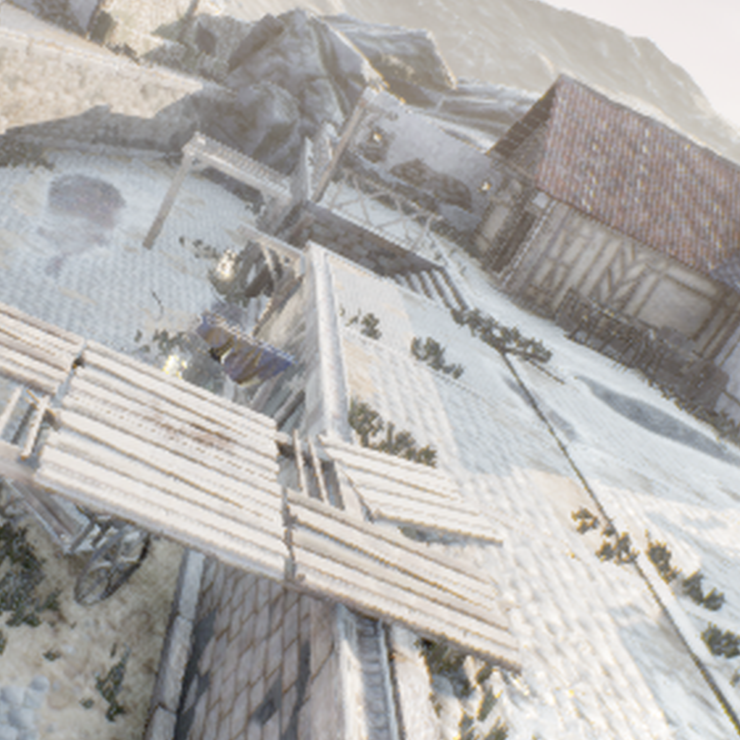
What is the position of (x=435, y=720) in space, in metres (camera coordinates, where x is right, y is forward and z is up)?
(0.39, 6.27, -2.34)

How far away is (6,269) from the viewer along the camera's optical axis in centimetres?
1677

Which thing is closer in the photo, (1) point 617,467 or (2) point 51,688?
(2) point 51,688

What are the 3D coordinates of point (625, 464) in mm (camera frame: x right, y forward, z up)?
(4057, 14960, -1416)

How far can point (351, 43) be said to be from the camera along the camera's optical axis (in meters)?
40.6

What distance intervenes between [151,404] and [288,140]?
1129 inches

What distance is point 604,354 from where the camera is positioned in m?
23.0

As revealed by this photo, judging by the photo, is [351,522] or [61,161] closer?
[351,522]

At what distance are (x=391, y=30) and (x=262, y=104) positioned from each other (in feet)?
44.8

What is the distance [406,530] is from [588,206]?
54.2 feet

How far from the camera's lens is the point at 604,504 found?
40.9 ft

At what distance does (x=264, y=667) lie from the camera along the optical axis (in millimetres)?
8050

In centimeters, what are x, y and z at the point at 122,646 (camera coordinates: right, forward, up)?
(-295, 1004, -317)

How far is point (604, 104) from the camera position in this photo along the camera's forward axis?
2497cm

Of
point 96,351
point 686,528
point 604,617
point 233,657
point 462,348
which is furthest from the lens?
point 462,348

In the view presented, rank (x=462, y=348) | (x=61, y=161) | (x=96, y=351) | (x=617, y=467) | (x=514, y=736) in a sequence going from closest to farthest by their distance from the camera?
(x=514, y=736)
(x=96, y=351)
(x=617, y=467)
(x=462, y=348)
(x=61, y=161)

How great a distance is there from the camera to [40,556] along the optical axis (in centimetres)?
1005

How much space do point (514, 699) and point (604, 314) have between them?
16.3 meters

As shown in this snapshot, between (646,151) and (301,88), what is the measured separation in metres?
16.6

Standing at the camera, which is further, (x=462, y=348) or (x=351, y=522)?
(x=462, y=348)

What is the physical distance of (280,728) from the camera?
23.4ft

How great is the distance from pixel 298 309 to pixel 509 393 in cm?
412

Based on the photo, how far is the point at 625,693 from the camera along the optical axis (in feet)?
27.5
